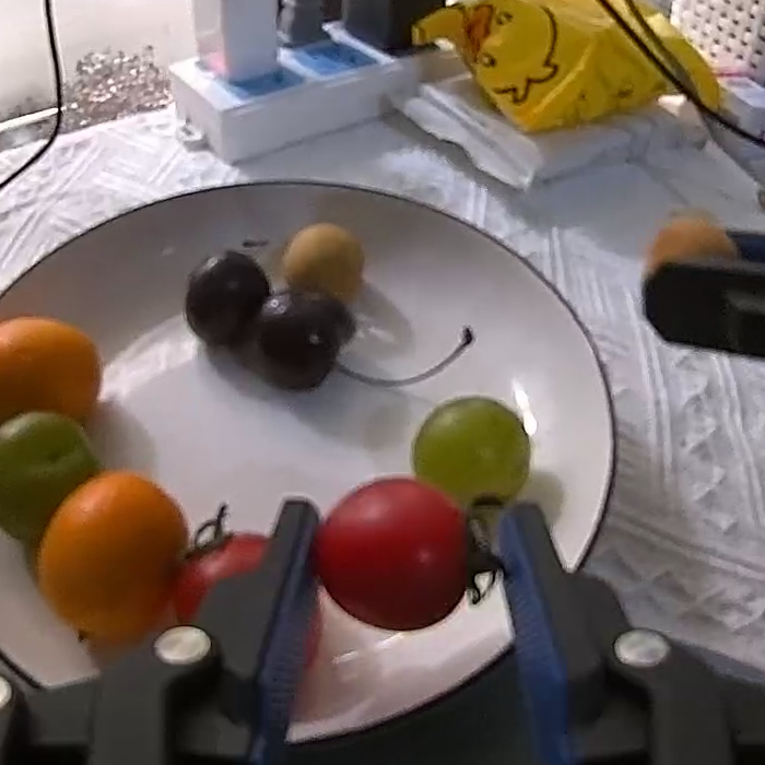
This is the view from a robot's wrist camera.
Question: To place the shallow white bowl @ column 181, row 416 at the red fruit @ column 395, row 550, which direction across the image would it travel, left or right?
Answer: right

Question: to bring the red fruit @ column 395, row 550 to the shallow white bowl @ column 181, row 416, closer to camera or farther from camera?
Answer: farther

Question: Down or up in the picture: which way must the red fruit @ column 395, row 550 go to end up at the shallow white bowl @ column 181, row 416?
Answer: up

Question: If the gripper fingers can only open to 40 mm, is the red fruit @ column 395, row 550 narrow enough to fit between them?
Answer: Yes

